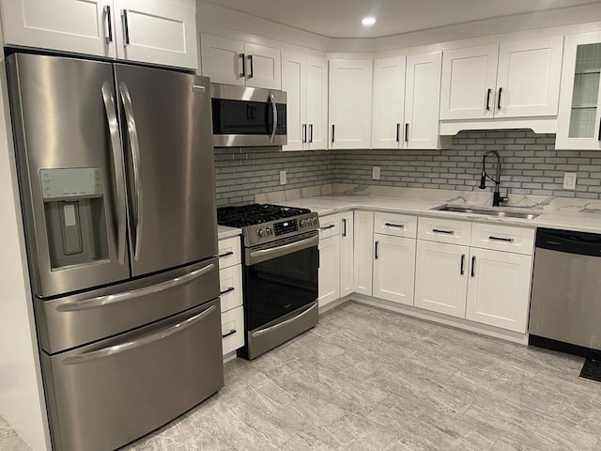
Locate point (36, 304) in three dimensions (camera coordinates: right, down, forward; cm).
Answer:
(-109, 33, 180)

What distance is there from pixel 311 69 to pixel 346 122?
22.3 inches

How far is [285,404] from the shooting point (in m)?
2.47

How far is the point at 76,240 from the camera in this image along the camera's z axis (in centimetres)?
185

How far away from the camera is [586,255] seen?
9.11 ft

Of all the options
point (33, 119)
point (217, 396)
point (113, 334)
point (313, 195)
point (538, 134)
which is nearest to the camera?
point (33, 119)

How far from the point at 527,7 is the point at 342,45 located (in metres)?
1.45

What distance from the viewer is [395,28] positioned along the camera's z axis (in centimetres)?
346

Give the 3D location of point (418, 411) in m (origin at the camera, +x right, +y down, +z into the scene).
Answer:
(0.65, 1.03, 2.40)

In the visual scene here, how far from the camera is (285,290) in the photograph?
10.2 ft

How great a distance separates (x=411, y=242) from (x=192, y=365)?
2.00 metres

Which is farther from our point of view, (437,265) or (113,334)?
(437,265)

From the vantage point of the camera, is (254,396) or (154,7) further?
(254,396)

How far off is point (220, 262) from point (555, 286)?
2227mm

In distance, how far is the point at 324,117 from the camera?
12.5ft

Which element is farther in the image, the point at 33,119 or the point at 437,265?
the point at 437,265

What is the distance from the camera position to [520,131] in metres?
3.46

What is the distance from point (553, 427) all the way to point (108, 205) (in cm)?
244

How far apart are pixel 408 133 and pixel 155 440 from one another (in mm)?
2948

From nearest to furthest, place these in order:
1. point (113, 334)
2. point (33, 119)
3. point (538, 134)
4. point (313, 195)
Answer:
point (33, 119) → point (113, 334) → point (538, 134) → point (313, 195)

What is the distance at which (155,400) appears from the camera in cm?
218

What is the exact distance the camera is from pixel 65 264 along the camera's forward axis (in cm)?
182

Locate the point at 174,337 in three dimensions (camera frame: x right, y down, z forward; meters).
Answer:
(-0.64, 0.57, 2.21)
